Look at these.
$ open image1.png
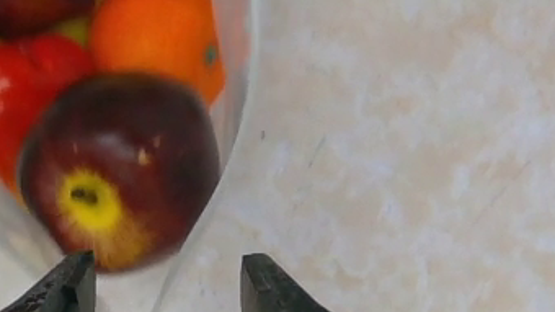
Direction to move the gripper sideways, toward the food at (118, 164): left.
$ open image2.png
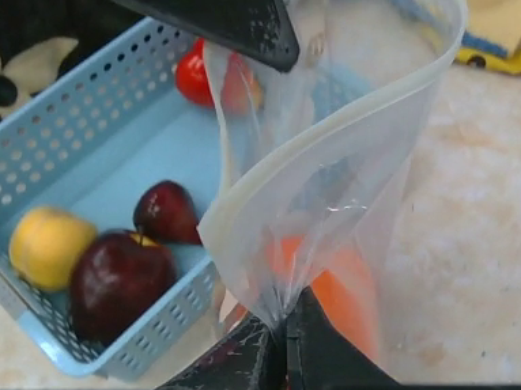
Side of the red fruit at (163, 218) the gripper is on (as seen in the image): right
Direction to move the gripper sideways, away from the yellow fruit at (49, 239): right.
